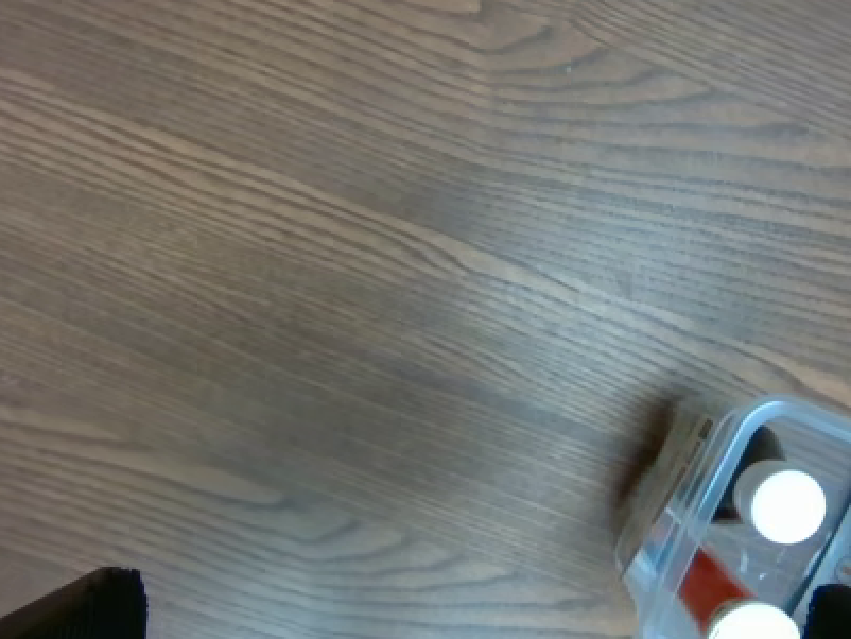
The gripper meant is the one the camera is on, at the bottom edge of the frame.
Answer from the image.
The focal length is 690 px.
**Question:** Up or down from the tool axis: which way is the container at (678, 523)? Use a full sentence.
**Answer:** In the gripper's own frame, the vertical direction toward the container at (678, 523) is down.

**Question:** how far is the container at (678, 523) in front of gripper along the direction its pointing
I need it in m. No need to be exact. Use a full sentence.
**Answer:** The remaining forward travel before the fingers are even with the container at (678, 523) is 0.16 metres.

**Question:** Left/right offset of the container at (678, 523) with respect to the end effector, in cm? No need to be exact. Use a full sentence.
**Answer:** In the left-right direction, the container at (678, 523) is displaced from the claw by 9 centimetres right.

